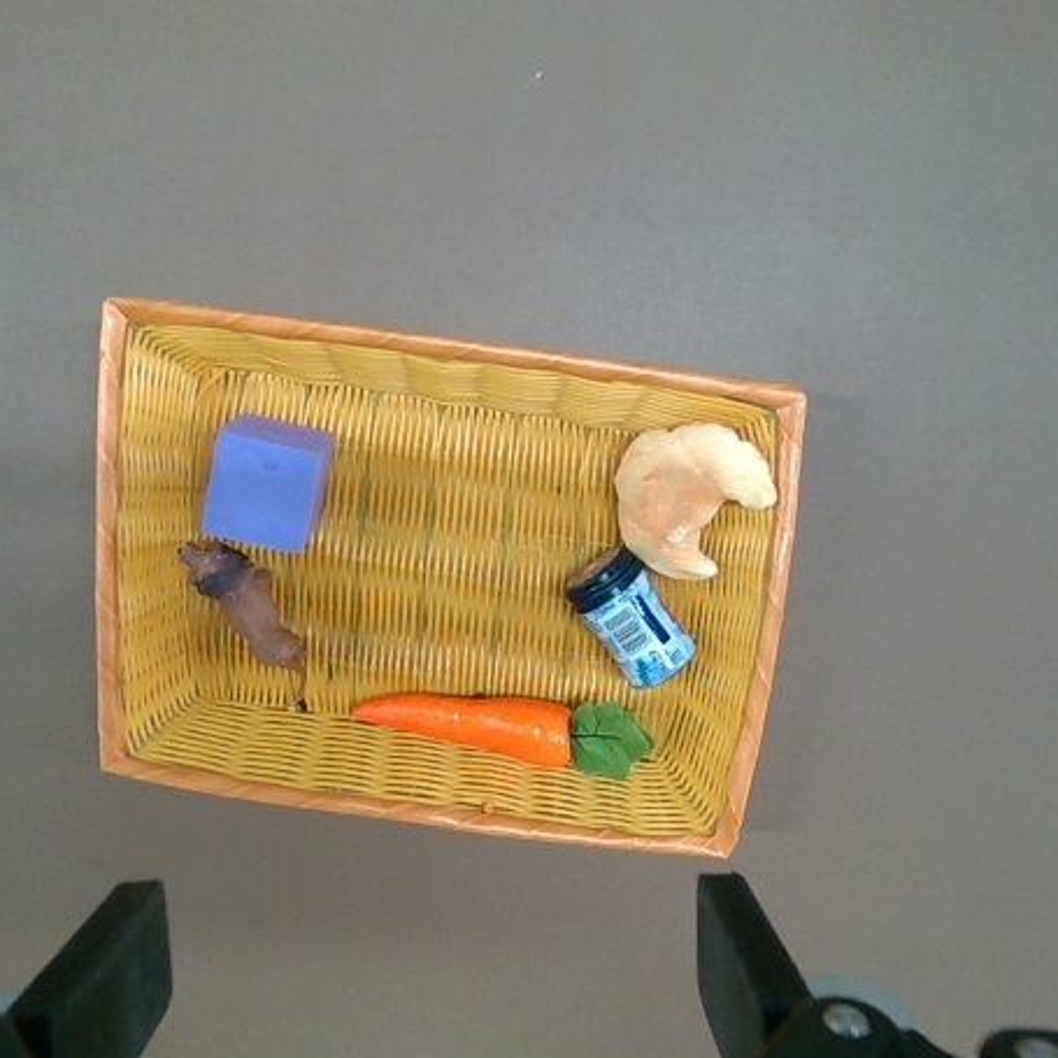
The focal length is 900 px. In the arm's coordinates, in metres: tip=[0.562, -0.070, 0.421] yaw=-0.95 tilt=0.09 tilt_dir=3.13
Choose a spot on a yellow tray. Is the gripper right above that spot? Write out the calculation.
Yellow tray: at (445, 349)
Going straight down, the gripper lands at: (506, 533)
Offset right in the image ~ -0.031 m
Offset up in the image ~ 0.112 m
Image right, in the arm's axes = (cos(yaw), sin(yaw)) = (cos(-0.95), sin(-0.95)) = (0.582, -0.813)
Image up, in the arm's axes = (-sin(yaw), cos(yaw)) = (0.813, 0.582)
Move = offset right * image right + offset up * image up = -0.031 * (0.582, -0.813) + 0.112 * (0.813, 0.582) = (0.073, 0.090) m
Goal = tip + move = (0.562, -0.070) + (0.073, 0.090) = (0.635, 0.020) m
Distance to move = sqrt(0.073**2 + 0.090**2) = 0.116 m
Lined up (within 0.02 m)? 0.116 >= 0.02, so no
